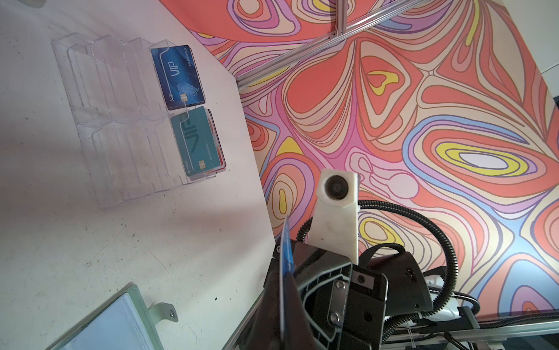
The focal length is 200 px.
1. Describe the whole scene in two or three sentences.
A white surface holds a clear plastic tiered holder with a dark blue card and a teal card at one end, and a pale green-edged object sits at the bottom left. Beside the surface is a swirling psychedelic pattern in red, pink, yellow, purple and cream. Dark mechanical parts, a small white camera-like module and a black corrugated cable are visible toward the bottom right.
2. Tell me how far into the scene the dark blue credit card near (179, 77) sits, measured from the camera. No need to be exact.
About 30 centimetres.
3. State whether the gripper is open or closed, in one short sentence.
The gripper appears to be closed.
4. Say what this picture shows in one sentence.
The picture shows a robot gripper next to a white surface with cards in a clear plastic holder, against a colorful swirling pattern.
